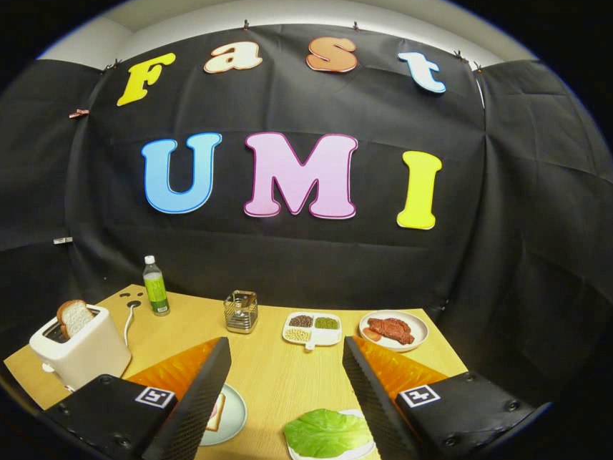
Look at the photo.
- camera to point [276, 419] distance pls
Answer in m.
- 0.262 m.
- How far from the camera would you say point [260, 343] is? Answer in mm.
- About 511 mm.
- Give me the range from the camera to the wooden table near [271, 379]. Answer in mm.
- 377 mm from the camera.
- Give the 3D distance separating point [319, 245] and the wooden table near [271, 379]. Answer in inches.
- I'd say 18.9 in.
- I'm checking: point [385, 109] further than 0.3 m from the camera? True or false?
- true
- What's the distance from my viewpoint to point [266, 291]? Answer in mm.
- Close to 767 mm.
